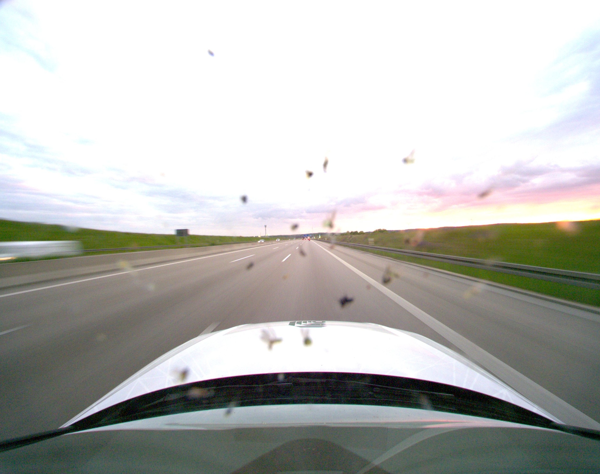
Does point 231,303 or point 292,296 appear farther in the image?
point 292,296

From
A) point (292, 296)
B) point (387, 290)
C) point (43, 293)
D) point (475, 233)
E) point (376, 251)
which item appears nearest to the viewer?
point (292, 296)

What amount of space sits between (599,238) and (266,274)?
11.4m

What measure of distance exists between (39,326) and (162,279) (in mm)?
4645

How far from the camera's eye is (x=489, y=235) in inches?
462

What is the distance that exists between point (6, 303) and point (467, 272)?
13.9 meters

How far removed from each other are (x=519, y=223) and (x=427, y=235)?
621 centimetres

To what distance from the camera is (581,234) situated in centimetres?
777

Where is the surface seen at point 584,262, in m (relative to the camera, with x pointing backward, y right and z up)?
(-6.69, 8.35, -0.79)

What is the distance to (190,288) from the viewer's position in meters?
7.07

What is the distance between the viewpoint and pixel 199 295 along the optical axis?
6112 millimetres

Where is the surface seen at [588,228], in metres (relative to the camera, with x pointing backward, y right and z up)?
(-8.05, 10.20, 0.24)

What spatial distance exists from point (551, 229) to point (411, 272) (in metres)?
5.65

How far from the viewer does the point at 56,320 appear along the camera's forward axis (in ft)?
14.6

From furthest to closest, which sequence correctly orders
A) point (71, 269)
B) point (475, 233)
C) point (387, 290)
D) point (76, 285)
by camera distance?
point (475, 233), point (71, 269), point (76, 285), point (387, 290)

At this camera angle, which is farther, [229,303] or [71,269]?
[71,269]

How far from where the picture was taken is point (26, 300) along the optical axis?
585 centimetres

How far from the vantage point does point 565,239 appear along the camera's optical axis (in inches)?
325

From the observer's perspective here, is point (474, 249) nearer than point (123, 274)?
No

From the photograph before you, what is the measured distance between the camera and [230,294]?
620 centimetres

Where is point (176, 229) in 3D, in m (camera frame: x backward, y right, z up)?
(-56.72, -32.39, 1.52)

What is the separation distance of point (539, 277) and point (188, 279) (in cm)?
1070

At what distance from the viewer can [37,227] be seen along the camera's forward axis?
102ft
